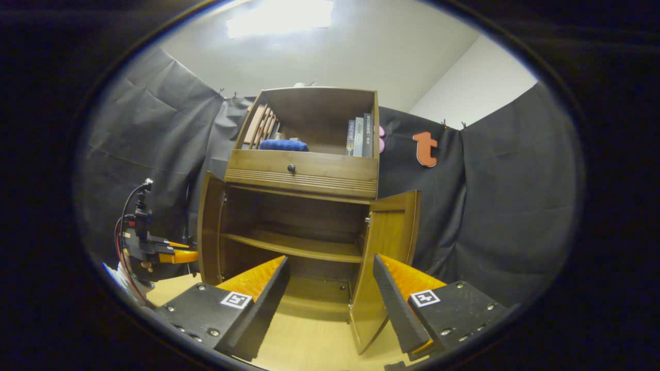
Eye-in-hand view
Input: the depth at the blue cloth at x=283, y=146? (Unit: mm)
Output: Somewhere near 601 mm.
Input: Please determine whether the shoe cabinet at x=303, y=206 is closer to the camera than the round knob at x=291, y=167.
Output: No
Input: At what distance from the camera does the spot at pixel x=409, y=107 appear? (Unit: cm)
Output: It's 240.6 cm away.
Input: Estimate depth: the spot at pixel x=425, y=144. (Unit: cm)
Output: Close to 100.2 cm.
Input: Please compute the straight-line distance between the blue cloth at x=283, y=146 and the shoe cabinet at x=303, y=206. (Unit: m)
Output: Roughly 0.424 m in a straight line.
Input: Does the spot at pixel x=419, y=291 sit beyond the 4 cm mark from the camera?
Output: Yes
